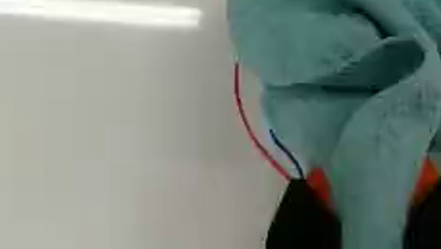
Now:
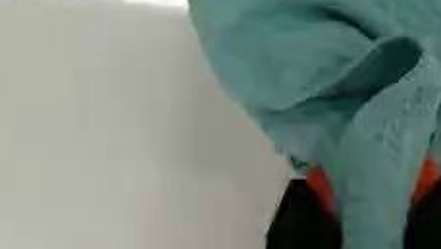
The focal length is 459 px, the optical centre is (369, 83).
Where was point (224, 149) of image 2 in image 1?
[116, 178]
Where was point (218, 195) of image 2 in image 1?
[111, 225]
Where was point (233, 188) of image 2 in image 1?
[126, 217]
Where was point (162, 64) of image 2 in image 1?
[52, 97]
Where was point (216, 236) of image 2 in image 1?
out of view
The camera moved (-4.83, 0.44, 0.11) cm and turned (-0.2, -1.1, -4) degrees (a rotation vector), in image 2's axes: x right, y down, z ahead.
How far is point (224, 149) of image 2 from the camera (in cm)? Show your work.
In image 1: (116, 178)
Lens distortion: small
With the camera's turn undone = (116, 178) rotated by (0.2, 1.1, 4) degrees = (122, 158)
Parallax in x = 122 - 224 = -102 px
Pixels from centre = 122 - 369 = -247 px
Depth = (focal length × move right - pixels from centre × move ahead) / parallax = (459 × (-4.83) - (-247) × 0.11) / (-102) = (-2216.97 - (-27.17)) / (-102) = -2189.8 / (-102) = 21.5 cm
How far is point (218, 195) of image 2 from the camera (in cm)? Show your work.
In image 1: (111, 225)
Lens distortion: small
With the camera's turn undone = (111, 225) rotated by (0.2, 1.1, 4) degrees = (114, 204)
Parallax in x = 114 - 218 = -104 px
Pixels from centre = 114 - 369 = -255 px
Depth = (focal length × move right - pixels from centre × move ahead) / parallax = (459 × (-4.83) - (-255) × 0.11) / (-104) = (-2216.97 - (-28.05)) / (-104) = -2188.92 / (-104) = 21.0 cm
